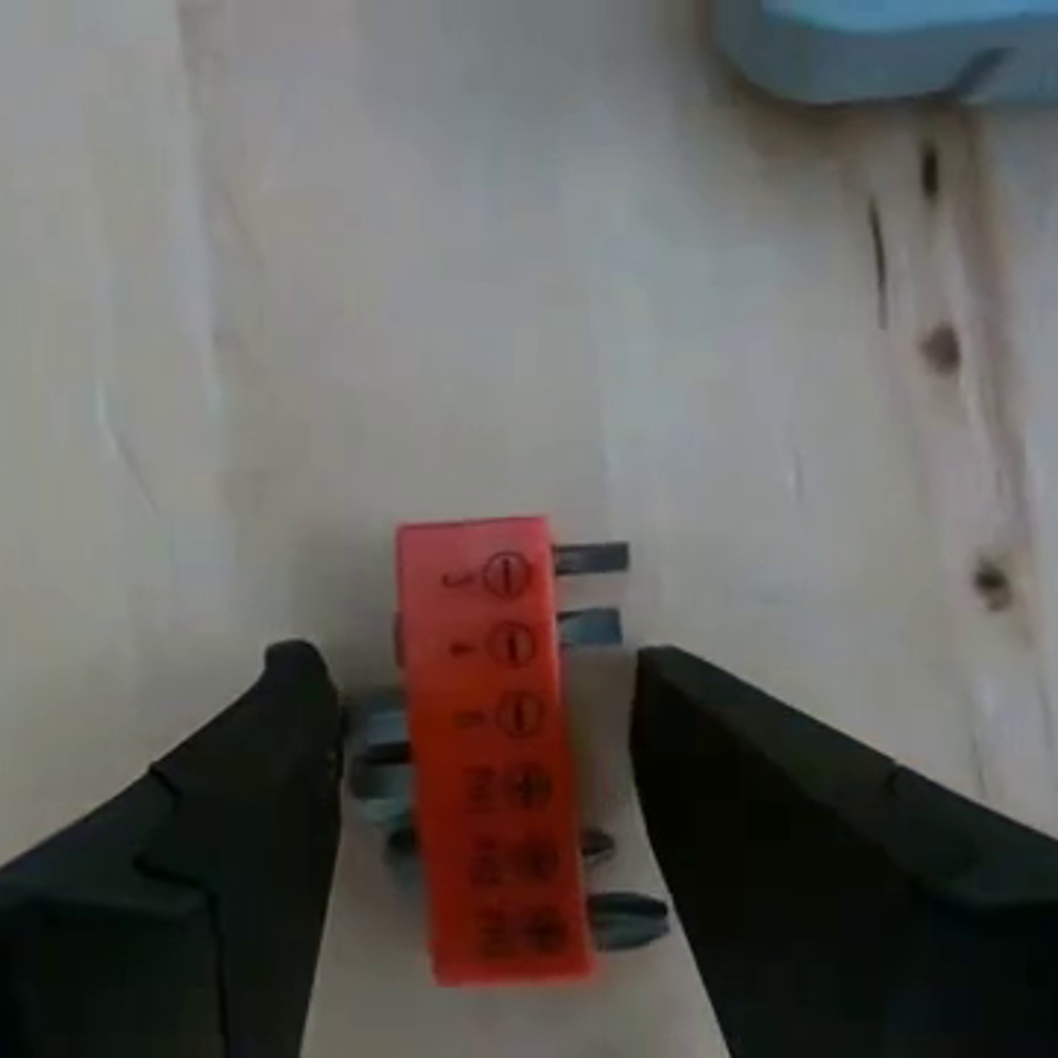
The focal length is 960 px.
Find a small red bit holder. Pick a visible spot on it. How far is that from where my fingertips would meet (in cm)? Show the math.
Where the fingertips would meet: pixel (509, 695), depth: about 10.9 cm
Small red bit holder: pixel (495, 747), depth: about 9.5 cm
Forward = object depth - fingertip depth = 9.5 - 10.9 = -1.4 cm
Right of the fingertips: about -0.3 cm
Down from the fingertips: about 0.3 cm
Straight-line distance = sqrt(forward^2 + right^2 + down^2) = sqrt((-1.4)^2 + (-0.3)^2 + 0.3^2) = 1.5 cm
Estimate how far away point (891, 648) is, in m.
0.10
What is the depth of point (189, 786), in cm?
7.1
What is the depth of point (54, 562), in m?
0.11
